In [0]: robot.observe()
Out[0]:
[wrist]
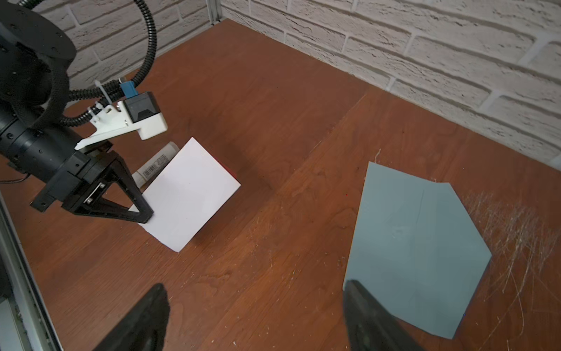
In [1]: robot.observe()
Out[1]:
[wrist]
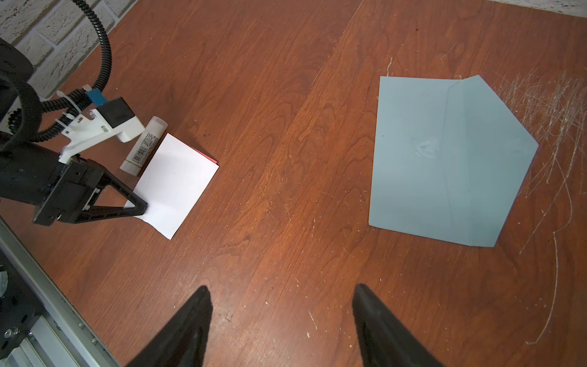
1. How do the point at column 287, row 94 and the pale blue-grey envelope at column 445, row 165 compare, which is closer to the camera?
The pale blue-grey envelope at column 445, row 165.
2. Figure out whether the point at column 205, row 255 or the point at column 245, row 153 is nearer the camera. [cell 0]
The point at column 205, row 255.
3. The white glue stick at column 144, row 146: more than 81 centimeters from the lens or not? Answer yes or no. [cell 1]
No.
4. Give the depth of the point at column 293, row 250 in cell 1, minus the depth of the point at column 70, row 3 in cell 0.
-19.9 centimeters.
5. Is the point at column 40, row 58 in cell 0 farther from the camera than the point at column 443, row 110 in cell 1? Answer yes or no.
No.
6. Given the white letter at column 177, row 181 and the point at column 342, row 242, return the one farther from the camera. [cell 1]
The white letter at column 177, row 181.
